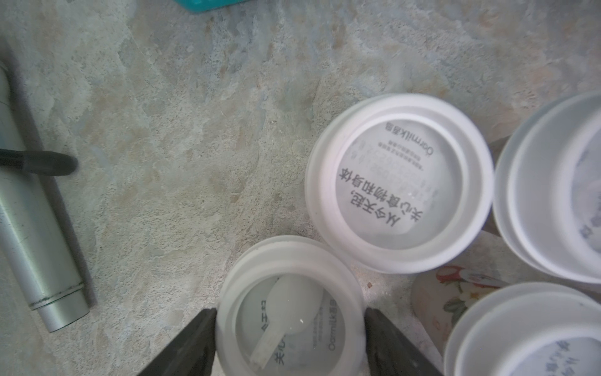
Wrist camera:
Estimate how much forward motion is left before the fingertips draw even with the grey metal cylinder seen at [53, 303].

The axial distance from the jaws to the grey metal cylinder seen at [53, 303] is 4.5 cm.

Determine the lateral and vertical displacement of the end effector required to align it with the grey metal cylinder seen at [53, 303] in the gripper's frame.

In the gripper frame, pointing the fingers straight at the grey metal cylinder seen at [53, 303] calls for a shift of 18.1 cm left and 5.1 cm down.

